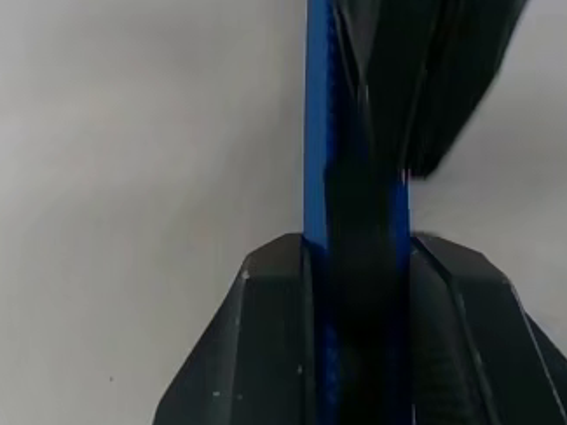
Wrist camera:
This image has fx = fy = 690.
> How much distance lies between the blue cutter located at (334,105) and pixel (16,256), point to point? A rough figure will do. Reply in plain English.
The straight-line distance between the blue cutter located at (334,105) and pixel (16,256) is 0.08 m.
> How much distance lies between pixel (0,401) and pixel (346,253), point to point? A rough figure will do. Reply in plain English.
The straight-line distance between pixel (0,401) and pixel (346,253) is 0.08 m.
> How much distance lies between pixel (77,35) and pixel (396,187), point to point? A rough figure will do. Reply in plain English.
The straight-line distance between pixel (77,35) and pixel (396,187) is 0.09 m.
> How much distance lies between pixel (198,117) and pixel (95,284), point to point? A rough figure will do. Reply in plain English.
The straight-line distance between pixel (198,117) and pixel (95,284) is 0.04 m.
